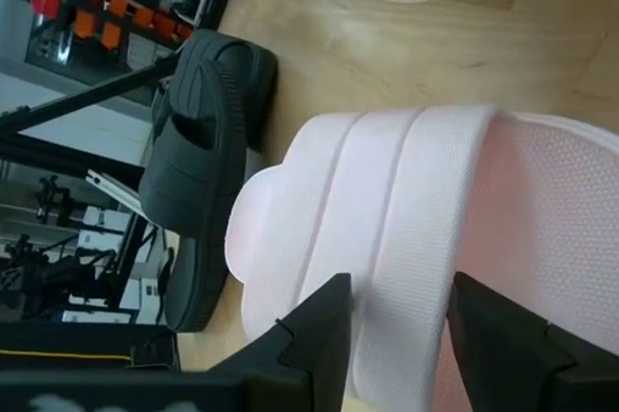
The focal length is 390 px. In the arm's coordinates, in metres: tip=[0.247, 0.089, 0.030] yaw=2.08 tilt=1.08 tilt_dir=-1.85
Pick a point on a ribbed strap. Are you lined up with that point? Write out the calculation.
Ribbed strap: at (408, 194)
Going straight down, the gripper lands at: (397, 288)
Offset right in the picture ≈ 0.012 m
Offset up in the picture ≈ 0.022 m
Picture right, in the arm's axes = (cos(yaw), sin(yaw)) = (cos(2.08), sin(2.08)) = (-0.487, 0.873)
Picture up, in the arm's axes = (-sin(yaw), cos(yaw)) = (-0.873, -0.487)
Move = offset right × picture right + offset up × picture up = 0.012 × (-0.487, 0.873) + 0.022 × (-0.873, -0.487) = (-0.025, 0.000) m
New position = tip + move = (0.247, 0.089) + (-0.025, 0.000) = (0.222, 0.089) m
Distance to move = √((-0.025)² + 0.000²) = 0.025 m
Lined up (within 0.02 m)? 0.025 ≥ 0.02, so no
